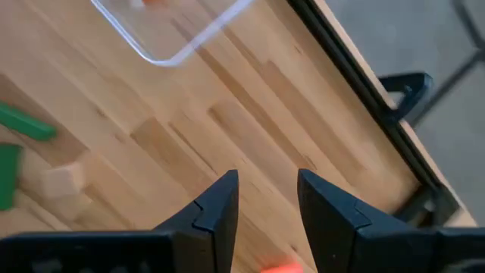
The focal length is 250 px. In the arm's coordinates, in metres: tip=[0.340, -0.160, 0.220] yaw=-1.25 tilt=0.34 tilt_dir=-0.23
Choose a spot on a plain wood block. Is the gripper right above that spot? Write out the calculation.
Plain wood block: at (63, 178)
Spot straight below the gripper: (224, 139)
Offset right in the picture ≈ -0.197 m
Offset up in the picture ≈ -0.046 m
Picture right, in the arm's axes = (cos(yaw), sin(yaw)) = (cos(-1.25), sin(-1.25)) = (0.315, -0.949)
Picture up, in the arm's axes = (-sin(yaw), cos(yaw)) = (0.949, 0.315)
Move = offset right × picture right + offset up × picture up = -0.197 × (0.315, -0.949) + (-0.046) × (0.949, 0.315) = (-0.106, 0.172) m
New position = tip + move = (0.340, -0.160) + (-0.106, 0.172) = (0.234, 0.012) m
Length of the move = √((-0.106)² + 0.172²) = 0.202 m
Lined up (within 0.02 m)? 0.202 ≥ 0.02, so no
